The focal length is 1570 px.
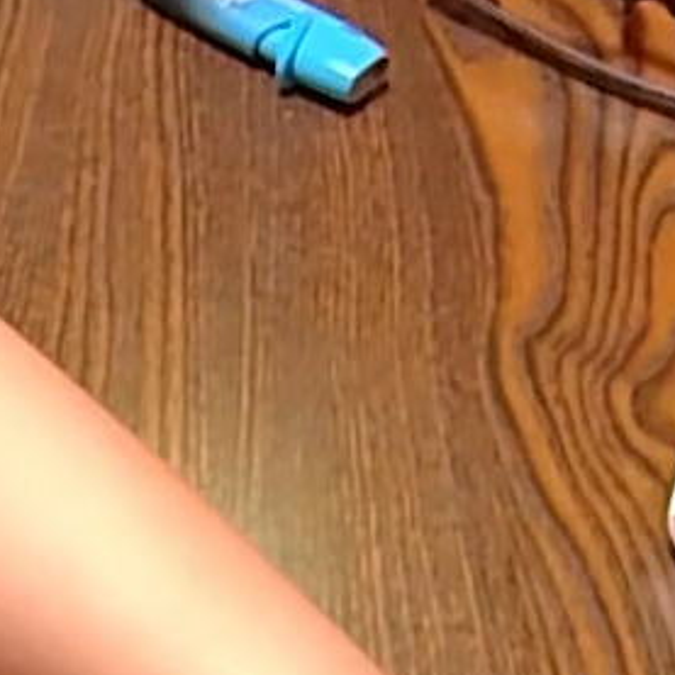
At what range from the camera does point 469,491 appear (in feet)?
1.190

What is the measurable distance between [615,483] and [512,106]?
0.462ft

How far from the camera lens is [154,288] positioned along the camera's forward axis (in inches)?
15.61

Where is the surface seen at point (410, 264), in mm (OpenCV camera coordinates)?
(19, -19, 409)

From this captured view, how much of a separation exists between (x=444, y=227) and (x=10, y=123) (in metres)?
0.126

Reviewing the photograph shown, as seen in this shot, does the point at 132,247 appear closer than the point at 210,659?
No

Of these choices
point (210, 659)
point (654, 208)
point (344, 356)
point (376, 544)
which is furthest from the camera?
point (654, 208)

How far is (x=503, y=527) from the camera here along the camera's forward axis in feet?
1.169

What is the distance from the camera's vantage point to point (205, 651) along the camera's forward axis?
0.901 feet

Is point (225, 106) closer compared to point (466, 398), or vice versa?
point (466, 398)

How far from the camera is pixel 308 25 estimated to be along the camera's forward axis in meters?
0.451

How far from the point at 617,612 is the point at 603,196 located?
0.134 metres

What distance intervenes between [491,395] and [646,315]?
0.168ft

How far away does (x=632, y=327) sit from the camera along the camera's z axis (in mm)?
400

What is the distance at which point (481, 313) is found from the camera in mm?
398

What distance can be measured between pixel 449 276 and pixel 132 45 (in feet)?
0.430

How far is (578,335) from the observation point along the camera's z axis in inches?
15.60

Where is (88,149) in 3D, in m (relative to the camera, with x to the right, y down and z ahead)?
(-0.069, -0.052, 0.433)

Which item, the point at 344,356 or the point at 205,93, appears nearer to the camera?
the point at 344,356

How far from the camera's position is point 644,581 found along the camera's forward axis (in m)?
0.351

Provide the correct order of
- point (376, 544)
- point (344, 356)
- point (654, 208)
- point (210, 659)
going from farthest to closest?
point (654, 208)
point (344, 356)
point (376, 544)
point (210, 659)

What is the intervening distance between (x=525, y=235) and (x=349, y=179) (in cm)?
5.1

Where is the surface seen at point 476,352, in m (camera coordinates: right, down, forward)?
(0.034, 0.004, 0.391)
